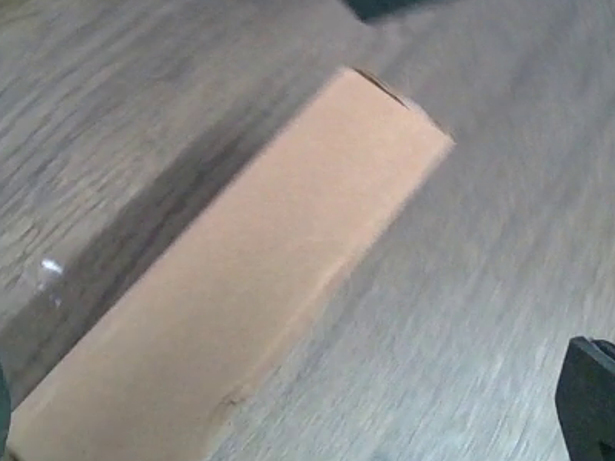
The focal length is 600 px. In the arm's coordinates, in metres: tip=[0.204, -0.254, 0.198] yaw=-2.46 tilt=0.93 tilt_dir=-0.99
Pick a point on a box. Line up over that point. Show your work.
Box: at (125, 415)
Spot straight below the gripper: (227, 444)
Offset right in the picture ≈ -0.035 m
Offset up in the picture ≈ 0.003 m
Picture right, in the arm's axes = (cos(yaw), sin(yaw)) = (cos(-2.46), sin(-2.46)) = (-0.777, -0.630)
Picture up, in the arm's axes = (-sin(yaw), cos(yaw)) = (0.630, -0.777)
Move = offset right × picture right + offset up × picture up = -0.035 × (-0.777, -0.630) + 0.003 × (0.630, -0.777) = (0.029, 0.020) m
Target = tip + move = (0.204, -0.254) + (0.029, 0.020) = (0.233, -0.234) m
Length of the move = √(0.029² + 0.020²) = 0.035 m
Lined up to begin with (within 0.02 m)? 0.035 ≥ 0.02, so no
